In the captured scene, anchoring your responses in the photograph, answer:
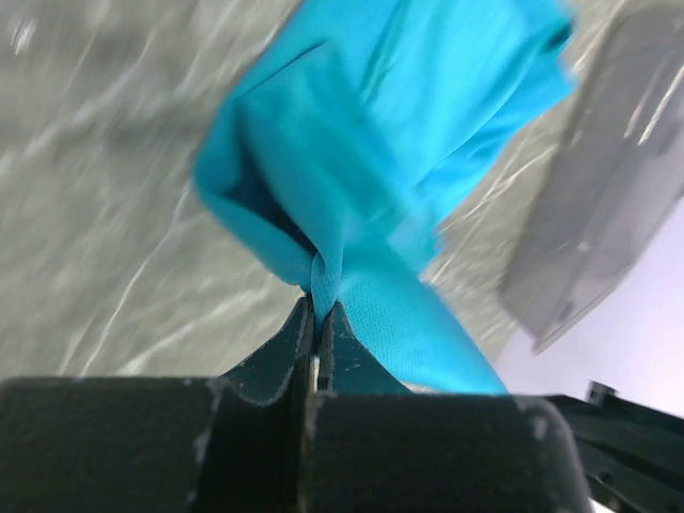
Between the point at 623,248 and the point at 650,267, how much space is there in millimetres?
67

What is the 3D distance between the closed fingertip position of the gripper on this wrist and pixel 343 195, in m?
0.110

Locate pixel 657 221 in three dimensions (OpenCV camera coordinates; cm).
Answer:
(50.7, -6.0, 66.0)

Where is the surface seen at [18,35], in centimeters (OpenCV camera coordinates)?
(-10.8, -7.5, 14.0)

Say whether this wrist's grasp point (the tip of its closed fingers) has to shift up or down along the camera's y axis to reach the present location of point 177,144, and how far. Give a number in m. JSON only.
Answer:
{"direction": "up", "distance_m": 0.071}

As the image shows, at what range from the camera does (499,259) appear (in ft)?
1.745

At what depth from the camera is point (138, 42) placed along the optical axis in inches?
6.38

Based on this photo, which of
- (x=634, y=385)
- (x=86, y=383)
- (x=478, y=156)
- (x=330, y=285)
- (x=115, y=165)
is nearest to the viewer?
(x=86, y=383)

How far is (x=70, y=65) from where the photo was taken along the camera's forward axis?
15.3cm

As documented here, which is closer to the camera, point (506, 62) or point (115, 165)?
point (115, 165)

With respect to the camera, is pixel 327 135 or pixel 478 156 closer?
pixel 327 135

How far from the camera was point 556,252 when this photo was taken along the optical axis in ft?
1.609

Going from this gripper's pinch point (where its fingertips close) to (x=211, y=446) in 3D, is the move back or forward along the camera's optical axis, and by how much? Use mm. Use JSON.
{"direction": "back", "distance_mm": 113}

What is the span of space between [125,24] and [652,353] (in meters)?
0.824

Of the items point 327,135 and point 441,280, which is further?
point 441,280

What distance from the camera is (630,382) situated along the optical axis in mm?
698

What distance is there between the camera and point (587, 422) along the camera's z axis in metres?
0.271

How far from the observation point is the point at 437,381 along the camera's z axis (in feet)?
0.589

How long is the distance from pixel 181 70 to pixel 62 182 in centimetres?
6.8

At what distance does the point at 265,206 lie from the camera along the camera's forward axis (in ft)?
0.678

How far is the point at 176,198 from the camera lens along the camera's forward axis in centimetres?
20.8

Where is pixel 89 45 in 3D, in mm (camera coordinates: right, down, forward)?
(-93, -79, 153)

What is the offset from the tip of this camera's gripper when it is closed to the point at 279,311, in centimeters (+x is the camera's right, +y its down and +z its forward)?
(-3.9, 2.1, 16.0)

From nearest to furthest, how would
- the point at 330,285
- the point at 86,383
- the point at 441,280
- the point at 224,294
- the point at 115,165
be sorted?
the point at 86,383, the point at 330,285, the point at 115,165, the point at 224,294, the point at 441,280

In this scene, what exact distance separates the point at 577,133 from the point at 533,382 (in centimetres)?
53.0

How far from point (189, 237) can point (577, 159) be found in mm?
423

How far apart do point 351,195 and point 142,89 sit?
0.396ft
